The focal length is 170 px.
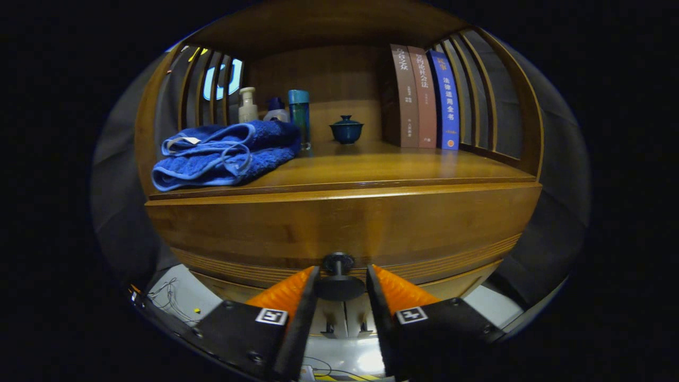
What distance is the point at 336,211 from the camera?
118 millimetres

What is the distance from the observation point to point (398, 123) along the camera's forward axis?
0.305 metres

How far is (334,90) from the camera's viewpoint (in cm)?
40.4

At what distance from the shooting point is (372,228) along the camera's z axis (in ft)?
0.415

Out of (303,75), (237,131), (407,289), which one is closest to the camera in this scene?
(407,289)

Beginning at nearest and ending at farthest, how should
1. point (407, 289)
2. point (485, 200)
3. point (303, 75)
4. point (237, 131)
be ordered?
point (407, 289)
point (485, 200)
point (237, 131)
point (303, 75)

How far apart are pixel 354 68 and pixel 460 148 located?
384 millimetres

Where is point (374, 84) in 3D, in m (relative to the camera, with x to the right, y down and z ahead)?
(0.088, -0.373, 0.388)

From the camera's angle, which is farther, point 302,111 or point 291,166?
point 302,111

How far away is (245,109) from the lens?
0.990 feet

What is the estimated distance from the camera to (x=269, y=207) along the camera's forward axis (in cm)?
11.8

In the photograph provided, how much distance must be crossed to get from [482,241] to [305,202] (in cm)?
18.7

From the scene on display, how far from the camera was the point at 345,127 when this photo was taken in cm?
34.6

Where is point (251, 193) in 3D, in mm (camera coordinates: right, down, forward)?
(-74, -4, 128)

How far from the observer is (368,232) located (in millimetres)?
128

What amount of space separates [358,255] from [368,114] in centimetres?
44.9

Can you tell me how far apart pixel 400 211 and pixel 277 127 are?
0.621ft

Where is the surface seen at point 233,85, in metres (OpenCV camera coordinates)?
(-0.332, -0.391, 0.329)

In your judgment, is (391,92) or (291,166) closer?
(291,166)

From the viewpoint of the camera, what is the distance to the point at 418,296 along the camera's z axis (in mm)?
80

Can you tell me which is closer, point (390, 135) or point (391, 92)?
point (391, 92)

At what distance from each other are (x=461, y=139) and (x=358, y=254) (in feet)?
1.163

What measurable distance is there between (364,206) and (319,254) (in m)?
0.063
